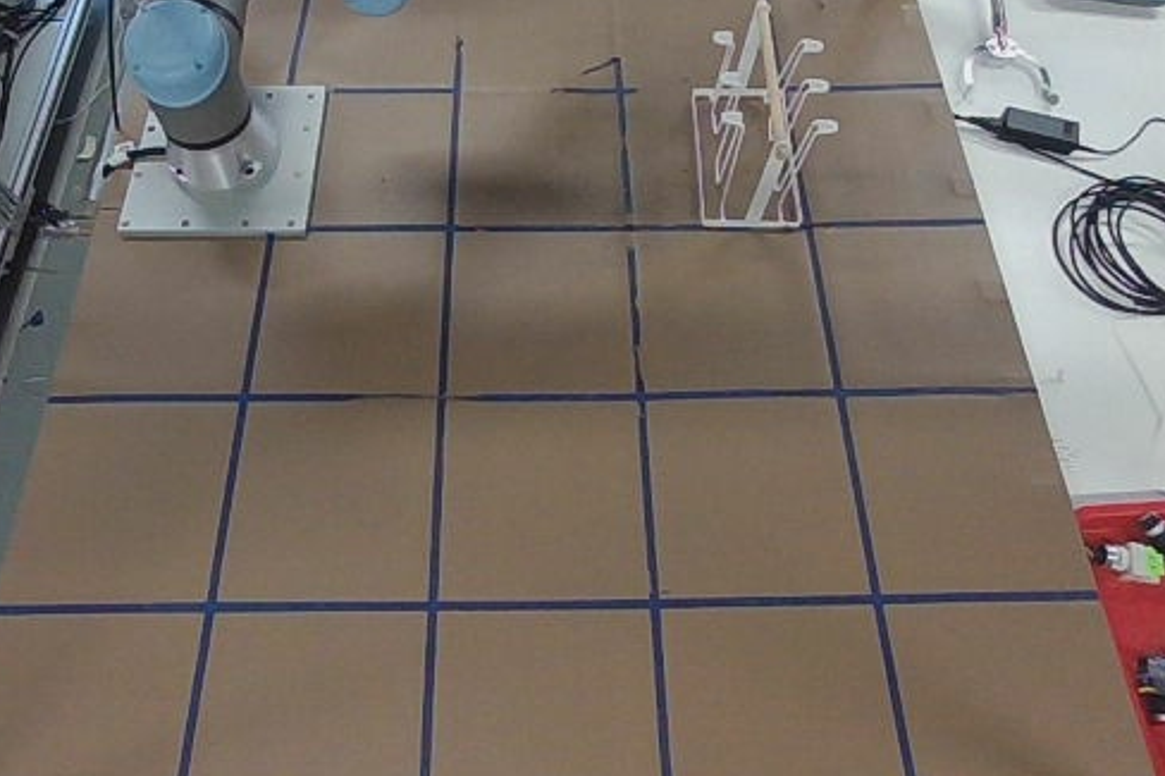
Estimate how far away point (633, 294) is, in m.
1.12
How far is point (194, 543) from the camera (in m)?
0.98
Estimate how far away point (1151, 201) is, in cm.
126.6
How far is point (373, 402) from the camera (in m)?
1.06
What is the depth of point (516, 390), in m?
1.06
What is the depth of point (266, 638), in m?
0.93
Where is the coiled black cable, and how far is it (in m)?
(1132, 244), 1.210 m
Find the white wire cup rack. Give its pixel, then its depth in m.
(760, 175), 1.074 m
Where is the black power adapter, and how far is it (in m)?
(1015, 120), 1.333 m
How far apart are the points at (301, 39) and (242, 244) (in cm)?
36.6
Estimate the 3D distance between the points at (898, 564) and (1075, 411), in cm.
36.4
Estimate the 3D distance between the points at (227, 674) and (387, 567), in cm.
19.0
